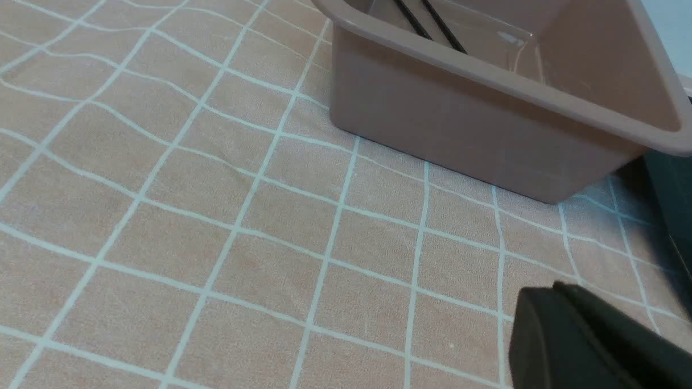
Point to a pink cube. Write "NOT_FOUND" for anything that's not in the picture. NOT_FOUND
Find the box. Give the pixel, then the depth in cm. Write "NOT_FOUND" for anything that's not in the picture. x=452, y=128, 29.8 cm
